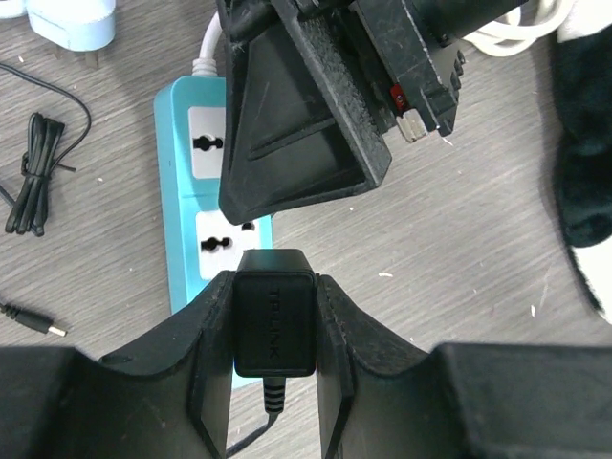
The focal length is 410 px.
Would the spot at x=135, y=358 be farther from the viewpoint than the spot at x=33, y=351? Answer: yes
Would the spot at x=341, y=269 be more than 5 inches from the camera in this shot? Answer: yes
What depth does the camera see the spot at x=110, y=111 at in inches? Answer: approximately 8.5 inches
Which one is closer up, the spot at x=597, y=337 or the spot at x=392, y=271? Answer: the spot at x=392, y=271
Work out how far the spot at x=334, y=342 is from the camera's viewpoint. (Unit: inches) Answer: approximately 3.7 inches
